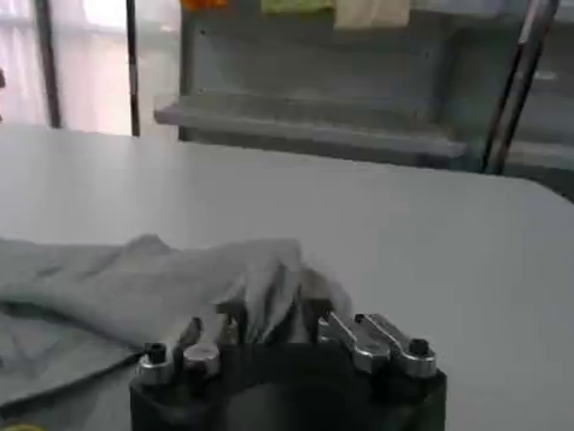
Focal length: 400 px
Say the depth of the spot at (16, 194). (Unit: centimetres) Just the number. 39.2
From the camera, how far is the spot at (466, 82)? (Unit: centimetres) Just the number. 134.6
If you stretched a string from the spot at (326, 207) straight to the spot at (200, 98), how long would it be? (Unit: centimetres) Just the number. 103.1
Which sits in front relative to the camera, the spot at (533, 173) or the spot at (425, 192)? spot at (425, 192)
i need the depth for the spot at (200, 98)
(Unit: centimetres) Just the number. 135.1
